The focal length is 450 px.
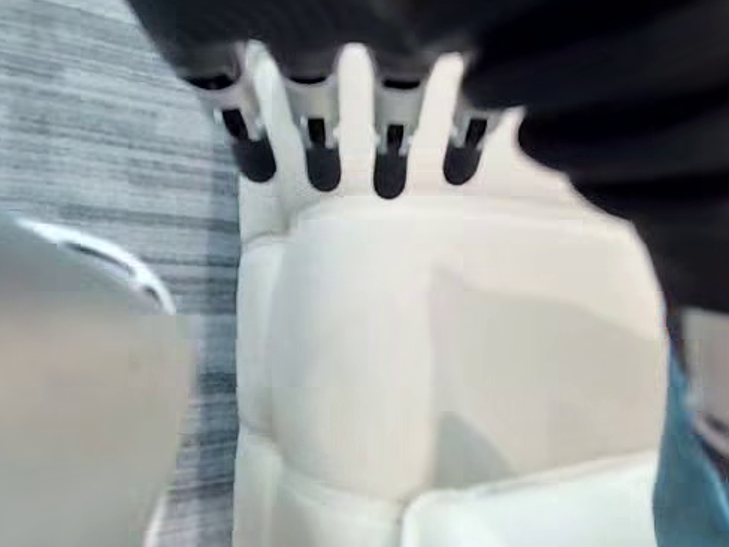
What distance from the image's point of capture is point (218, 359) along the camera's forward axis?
1.895ft

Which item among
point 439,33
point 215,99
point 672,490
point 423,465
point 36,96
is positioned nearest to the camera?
point 439,33

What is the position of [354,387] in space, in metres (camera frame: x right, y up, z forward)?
(-0.006, -0.068, 0.268)

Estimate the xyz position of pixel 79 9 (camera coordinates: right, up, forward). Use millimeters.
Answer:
(-345, 320, 569)

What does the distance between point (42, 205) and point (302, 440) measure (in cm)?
44.0

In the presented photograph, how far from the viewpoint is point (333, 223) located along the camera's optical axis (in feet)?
0.952

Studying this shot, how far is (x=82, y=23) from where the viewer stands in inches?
22.38

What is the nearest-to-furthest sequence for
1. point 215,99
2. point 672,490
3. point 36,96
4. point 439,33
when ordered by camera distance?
point 439,33 < point 215,99 < point 672,490 < point 36,96

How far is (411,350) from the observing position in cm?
26.4

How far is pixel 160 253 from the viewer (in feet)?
1.857

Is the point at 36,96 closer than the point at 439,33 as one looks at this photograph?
No

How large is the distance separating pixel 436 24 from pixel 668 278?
0.067 m

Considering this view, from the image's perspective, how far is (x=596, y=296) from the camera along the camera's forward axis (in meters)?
0.327

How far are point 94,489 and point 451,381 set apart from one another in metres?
0.182

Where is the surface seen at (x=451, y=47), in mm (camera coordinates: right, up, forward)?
(13, 33, 66)

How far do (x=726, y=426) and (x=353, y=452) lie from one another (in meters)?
0.191

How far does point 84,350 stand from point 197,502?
0.489 m

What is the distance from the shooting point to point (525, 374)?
28.7 centimetres

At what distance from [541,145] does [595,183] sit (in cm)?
1.6

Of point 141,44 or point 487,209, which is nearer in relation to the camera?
point 487,209

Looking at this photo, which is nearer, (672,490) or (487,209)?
(672,490)

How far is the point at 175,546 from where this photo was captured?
0.531 metres

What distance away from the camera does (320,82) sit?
108 millimetres
